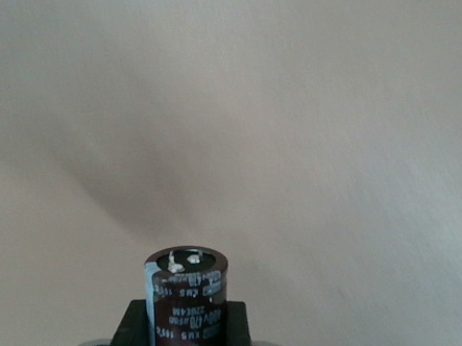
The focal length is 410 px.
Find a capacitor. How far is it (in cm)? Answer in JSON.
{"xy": [186, 277], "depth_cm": 13.5}
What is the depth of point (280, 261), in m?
0.23
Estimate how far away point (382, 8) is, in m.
0.18
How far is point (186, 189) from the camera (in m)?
0.22
